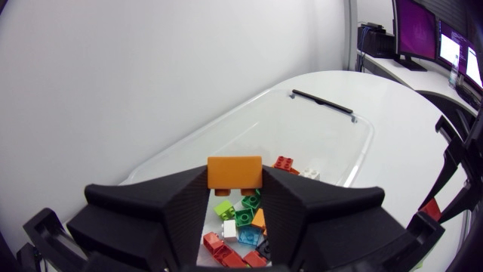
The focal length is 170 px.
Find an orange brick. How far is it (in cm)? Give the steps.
Location: (235, 172)
Edge pixels: (234, 156), (234, 189)
Size in the image = 189 − 156 = 33 px
Physical size ≈ 1.9 cm
Depth = focal length × physical size ÷ size in the image = 170 × 1.9 ÷ 33 = 9.8 cm
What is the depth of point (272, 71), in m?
0.681
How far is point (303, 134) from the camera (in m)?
0.280
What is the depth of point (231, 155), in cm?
26.5
